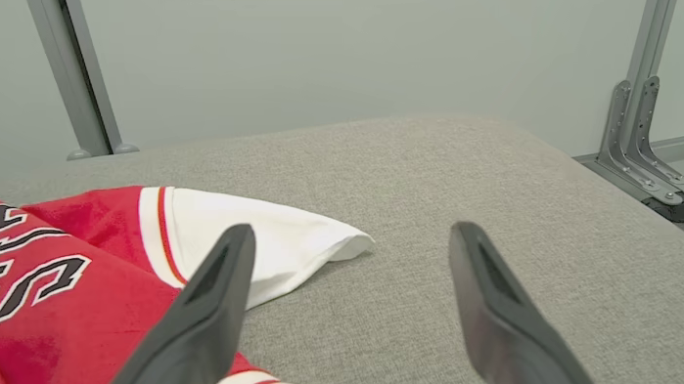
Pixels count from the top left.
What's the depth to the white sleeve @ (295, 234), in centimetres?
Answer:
roughly 28.5 centimetres
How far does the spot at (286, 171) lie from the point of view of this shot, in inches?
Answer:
roughly 16.1 inches
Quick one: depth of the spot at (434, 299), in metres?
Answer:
roughly 0.269 metres
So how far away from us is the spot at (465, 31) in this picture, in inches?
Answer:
roughly 33.8 inches
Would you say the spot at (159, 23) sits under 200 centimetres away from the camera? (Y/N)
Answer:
Y
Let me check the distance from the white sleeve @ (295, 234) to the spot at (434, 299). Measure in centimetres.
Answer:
roughly 8.9 centimetres
